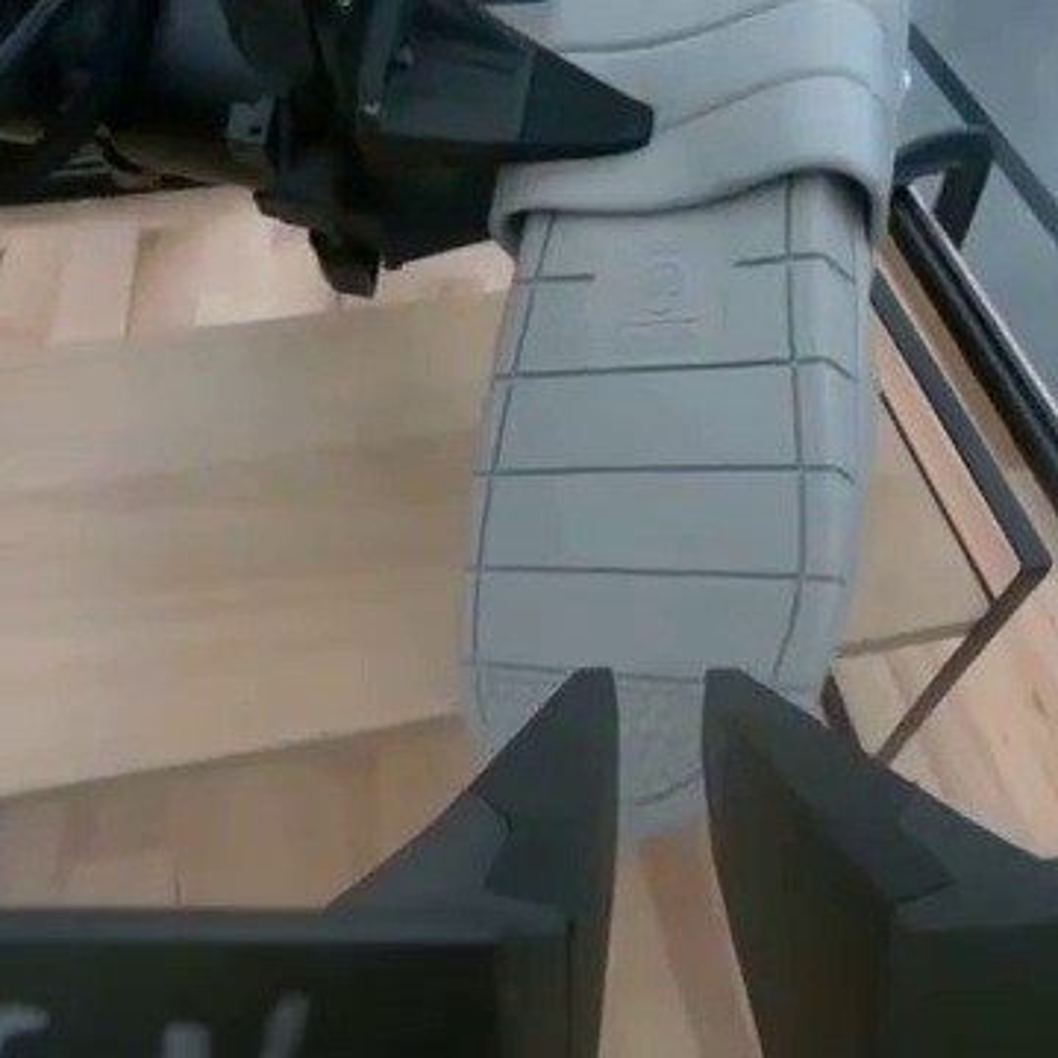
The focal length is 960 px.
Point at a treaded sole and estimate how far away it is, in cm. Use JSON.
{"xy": [677, 415], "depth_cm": 23.5}
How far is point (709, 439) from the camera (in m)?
0.231
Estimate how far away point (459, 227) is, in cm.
29.1
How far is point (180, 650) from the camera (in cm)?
31.4
